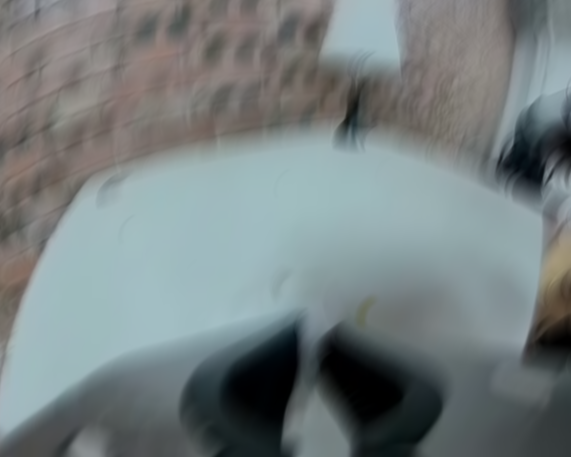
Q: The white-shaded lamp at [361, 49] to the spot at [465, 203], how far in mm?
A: 374mm
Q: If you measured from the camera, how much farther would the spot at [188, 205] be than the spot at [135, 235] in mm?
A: 44mm
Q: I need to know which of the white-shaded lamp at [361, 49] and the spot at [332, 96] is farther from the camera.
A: the spot at [332, 96]
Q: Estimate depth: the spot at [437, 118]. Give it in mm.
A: 872mm
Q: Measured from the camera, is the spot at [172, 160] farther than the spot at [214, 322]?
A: yes
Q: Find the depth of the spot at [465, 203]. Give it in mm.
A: 242mm
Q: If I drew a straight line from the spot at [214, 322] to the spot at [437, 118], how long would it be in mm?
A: 1354mm
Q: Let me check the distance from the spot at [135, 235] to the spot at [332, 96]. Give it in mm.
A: 625mm
